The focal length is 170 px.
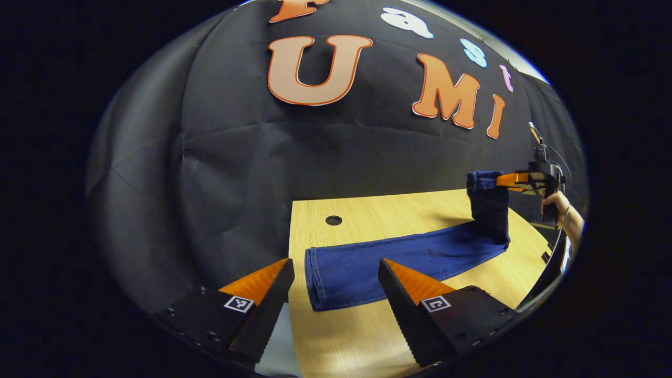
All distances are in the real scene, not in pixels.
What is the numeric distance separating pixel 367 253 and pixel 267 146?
1.478 feet

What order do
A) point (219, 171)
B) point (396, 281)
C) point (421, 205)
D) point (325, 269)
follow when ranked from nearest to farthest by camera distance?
point (396, 281) → point (325, 269) → point (219, 171) → point (421, 205)

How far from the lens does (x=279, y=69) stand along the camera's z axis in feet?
1.109

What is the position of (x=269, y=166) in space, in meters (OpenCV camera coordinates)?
(-0.212, -0.090, 0.507)

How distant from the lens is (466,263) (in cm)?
31.8

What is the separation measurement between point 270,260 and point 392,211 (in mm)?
521

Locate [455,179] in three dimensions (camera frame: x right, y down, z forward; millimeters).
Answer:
(634, -72, 713)

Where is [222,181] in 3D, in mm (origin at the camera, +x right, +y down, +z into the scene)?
(-351, -36, 443)

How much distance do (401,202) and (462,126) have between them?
47.6 cm

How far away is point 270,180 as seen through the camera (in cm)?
53.3

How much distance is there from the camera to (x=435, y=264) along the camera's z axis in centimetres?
33.9

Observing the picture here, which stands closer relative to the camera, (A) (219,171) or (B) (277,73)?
(B) (277,73)

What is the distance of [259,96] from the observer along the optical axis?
38.1 cm

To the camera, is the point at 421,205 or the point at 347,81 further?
the point at 421,205

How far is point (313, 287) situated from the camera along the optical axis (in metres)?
0.287

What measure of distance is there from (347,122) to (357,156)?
140 millimetres

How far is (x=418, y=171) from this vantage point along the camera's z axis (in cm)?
64.7

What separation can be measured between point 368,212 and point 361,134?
0.309 meters

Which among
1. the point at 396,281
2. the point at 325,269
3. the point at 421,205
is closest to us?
the point at 396,281

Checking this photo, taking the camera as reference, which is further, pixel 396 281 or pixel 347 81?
pixel 347 81

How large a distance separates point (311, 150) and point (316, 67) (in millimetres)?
306

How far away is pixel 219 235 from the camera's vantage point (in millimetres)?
454

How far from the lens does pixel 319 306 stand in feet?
0.785
